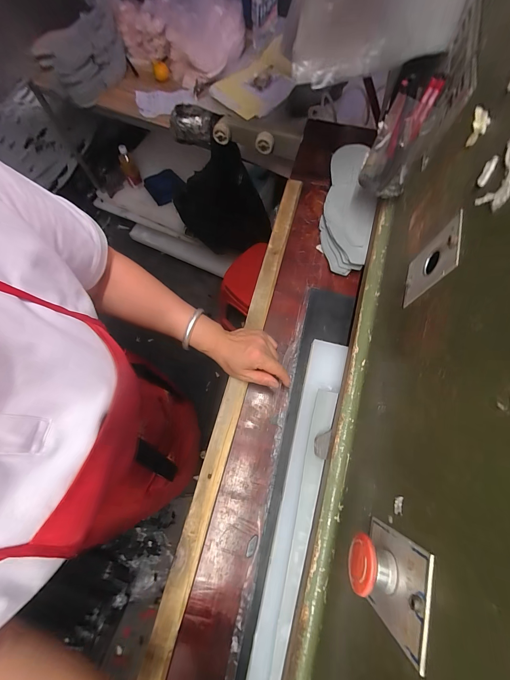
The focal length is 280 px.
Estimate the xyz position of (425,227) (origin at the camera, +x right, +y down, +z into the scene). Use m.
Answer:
(0.202, -0.133, 0.341)

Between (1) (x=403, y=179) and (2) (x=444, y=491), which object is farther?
(1) (x=403, y=179)

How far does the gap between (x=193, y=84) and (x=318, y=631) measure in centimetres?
136.1

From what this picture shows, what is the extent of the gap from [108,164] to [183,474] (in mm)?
1386

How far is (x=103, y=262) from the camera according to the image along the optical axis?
0.346m

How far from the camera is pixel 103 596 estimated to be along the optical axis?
2.928ft

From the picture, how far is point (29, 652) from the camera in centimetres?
26.8

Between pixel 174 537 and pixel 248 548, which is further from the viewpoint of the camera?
pixel 174 537

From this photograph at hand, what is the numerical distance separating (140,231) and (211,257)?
38.0 centimetres

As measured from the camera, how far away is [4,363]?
19.4 centimetres

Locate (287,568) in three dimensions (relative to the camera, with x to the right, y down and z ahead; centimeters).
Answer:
(4.1, 29.2, 35.5)

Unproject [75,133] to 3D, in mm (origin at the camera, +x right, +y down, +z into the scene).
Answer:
(-804, -918, 1262)

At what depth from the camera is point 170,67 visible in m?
0.954

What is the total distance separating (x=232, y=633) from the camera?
355 mm

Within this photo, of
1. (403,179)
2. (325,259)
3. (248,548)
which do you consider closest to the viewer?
(248,548)

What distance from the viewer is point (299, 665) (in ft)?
0.970

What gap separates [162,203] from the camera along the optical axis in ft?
4.238

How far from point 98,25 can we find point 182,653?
1481 mm

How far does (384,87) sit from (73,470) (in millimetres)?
1171

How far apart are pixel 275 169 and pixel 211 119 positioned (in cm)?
21.4

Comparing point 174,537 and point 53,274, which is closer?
point 53,274

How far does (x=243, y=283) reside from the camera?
105.0cm

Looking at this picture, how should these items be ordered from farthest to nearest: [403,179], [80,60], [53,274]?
[80,60]
[403,179]
[53,274]
